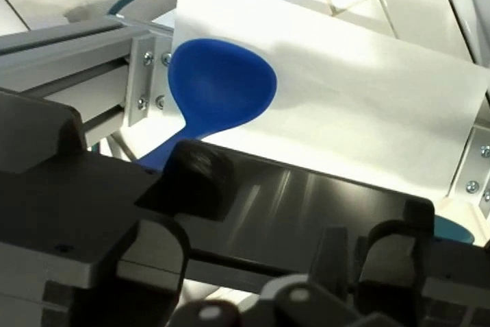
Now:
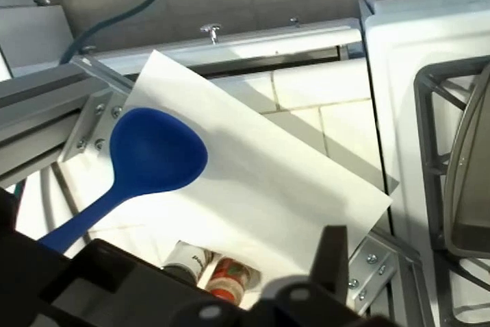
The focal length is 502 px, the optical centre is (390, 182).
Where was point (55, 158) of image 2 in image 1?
[118, 124]
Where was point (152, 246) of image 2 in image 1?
hidden
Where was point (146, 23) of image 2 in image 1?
hidden
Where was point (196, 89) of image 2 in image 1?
[242, 6]
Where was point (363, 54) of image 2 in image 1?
out of view
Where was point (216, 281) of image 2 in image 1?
hidden
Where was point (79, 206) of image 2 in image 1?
hidden
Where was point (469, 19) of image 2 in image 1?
out of view
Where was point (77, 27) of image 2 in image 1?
hidden
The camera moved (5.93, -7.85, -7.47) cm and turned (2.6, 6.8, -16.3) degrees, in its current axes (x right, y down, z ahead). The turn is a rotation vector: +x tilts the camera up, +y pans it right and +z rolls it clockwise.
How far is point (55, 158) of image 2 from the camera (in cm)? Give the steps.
Same point in image 1: (118, 124)
Lens distortion: small
With the camera's turn undone = (118, 124) rotated by (-2.6, -6.8, 16.3) degrees = (65, 56)
Shift in y = 56 - 158 = -102 px
Pixels from centre = 56 - 182 = -126 px
Depth = (focal length * move down - pixels from centre * move ahead) / shift = (502 * (-7.85) - (-126) * (-7.47)) / (-102) = (-3940.7 - 941.22) / (-102) = -4881.92 / (-102) = 47.9 cm
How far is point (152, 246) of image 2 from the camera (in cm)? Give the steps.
Same point in image 1: hidden, so can't triangulate
Depth ≈ 61.2 cm
